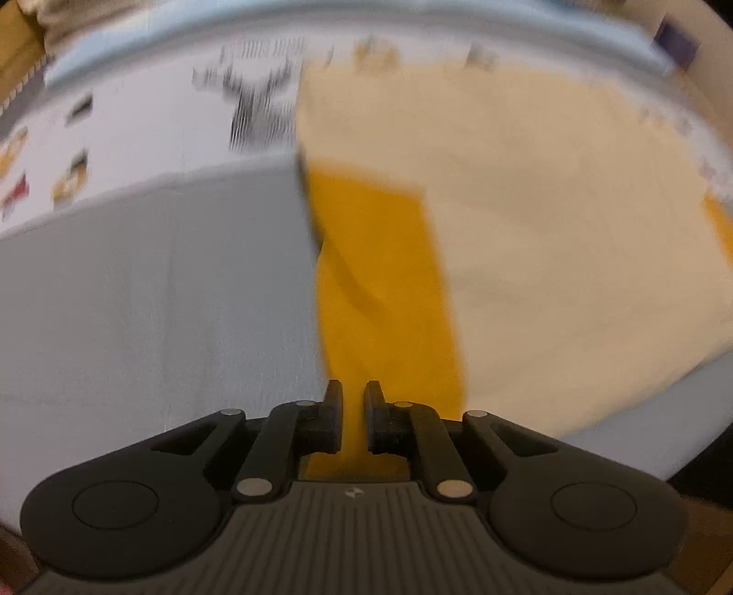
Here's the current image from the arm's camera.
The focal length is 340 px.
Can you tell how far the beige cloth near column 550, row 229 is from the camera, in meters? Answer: 0.248 meters
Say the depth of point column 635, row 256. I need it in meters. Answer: 0.243 meters
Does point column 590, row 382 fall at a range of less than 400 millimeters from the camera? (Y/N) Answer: Y
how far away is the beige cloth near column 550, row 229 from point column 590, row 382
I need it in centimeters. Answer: 12.9 centimeters
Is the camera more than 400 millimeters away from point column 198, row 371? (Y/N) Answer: N
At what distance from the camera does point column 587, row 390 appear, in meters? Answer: 0.204 meters
